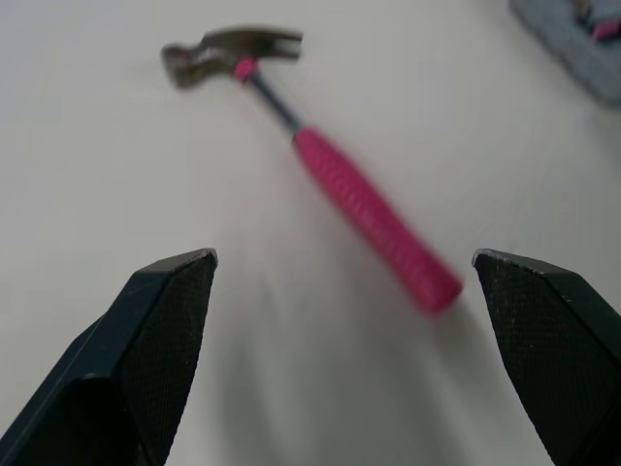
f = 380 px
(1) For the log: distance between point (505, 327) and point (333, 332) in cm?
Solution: 7.0 centimeters
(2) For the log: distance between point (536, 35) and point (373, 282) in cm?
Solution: 21.3 centimeters
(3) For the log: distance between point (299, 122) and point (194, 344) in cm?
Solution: 12.7 centimeters
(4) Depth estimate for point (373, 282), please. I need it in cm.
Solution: 15.7 centimeters
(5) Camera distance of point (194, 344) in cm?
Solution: 8.7 centimeters
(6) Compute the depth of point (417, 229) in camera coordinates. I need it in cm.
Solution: 17.0 centimeters
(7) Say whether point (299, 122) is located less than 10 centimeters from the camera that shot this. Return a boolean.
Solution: false
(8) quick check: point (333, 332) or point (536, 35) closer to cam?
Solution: point (333, 332)
